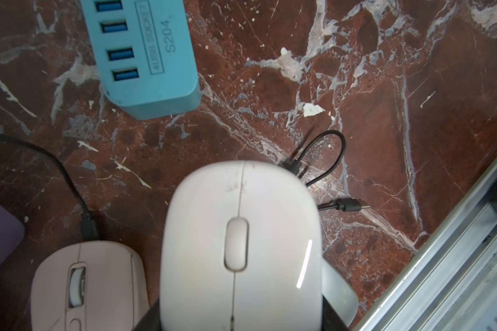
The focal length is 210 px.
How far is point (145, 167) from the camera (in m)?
0.14
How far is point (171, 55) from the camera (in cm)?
11.1
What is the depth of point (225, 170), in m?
0.07
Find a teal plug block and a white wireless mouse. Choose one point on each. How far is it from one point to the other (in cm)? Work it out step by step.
Teal plug block: at (139, 34), depth: about 10.8 cm
White wireless mouse: at (240, 296), depth: about 6.7 cm
Difference across the image: about 11.9 cm
Depth difference = 10.8 - 6.7 = 4.1 cm
Total distance = sqrt(difference across the image^2 + depth difference^2) = sqrt(11.9^2 + 4.1^2) = 12.6 cm
